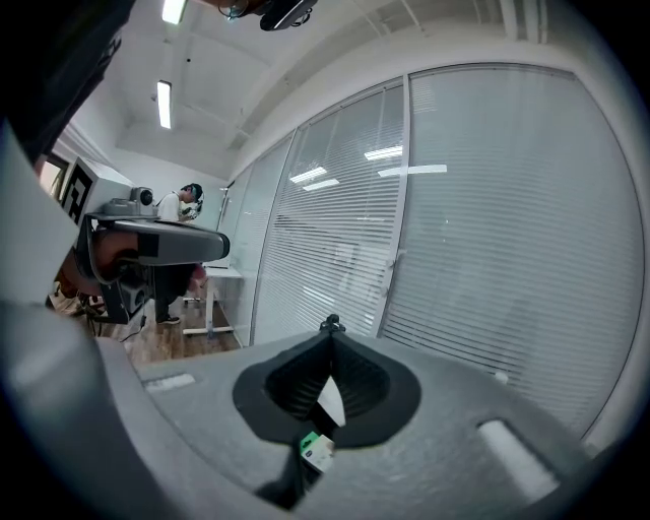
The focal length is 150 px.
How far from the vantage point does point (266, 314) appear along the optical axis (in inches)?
45.65

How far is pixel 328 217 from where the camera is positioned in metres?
0.828

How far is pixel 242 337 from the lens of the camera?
148.6cm

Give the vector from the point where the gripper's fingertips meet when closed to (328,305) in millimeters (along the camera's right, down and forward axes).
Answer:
(15, 191, 637)

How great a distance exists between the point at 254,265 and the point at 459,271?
4.963 feet

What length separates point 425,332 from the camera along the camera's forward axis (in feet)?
1.421

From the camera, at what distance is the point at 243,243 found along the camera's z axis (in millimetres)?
1713

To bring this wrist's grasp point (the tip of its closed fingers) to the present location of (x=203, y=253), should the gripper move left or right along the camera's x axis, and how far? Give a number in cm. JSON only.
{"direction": "left", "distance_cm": 9.9}

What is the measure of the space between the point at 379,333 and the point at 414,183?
60.4 centimetres

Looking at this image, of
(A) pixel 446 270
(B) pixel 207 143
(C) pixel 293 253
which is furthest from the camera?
(B) pixel 207 143

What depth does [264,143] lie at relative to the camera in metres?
1.821

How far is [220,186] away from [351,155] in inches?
149.33

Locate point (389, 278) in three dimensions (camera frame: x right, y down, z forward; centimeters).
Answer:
(23.1, 8.3, 53.9)

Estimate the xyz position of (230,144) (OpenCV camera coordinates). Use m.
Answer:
(-2.335, -2.693, 2.838)

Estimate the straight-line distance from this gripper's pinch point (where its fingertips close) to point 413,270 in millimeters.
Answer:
500

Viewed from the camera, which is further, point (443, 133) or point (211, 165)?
point (211, 165)

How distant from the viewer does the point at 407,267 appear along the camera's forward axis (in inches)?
20.15

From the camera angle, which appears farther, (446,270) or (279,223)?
(279,223)

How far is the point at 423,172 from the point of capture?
19.83 inches

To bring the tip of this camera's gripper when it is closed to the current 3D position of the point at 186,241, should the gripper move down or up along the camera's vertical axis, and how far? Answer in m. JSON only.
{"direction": "up", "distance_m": 0.065}

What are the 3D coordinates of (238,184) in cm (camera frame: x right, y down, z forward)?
(-166.8, -135.6, 249.0)

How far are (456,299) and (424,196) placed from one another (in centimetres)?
37.8

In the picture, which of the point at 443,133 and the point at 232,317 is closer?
the point at 443,133

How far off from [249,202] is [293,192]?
1029 millimetres

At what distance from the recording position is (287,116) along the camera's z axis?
1511 mm

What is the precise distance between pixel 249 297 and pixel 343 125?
1689 mm

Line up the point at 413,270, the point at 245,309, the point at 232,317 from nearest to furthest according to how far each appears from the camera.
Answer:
the point at 413,270 → the point at 245,309 → the point at 232,317
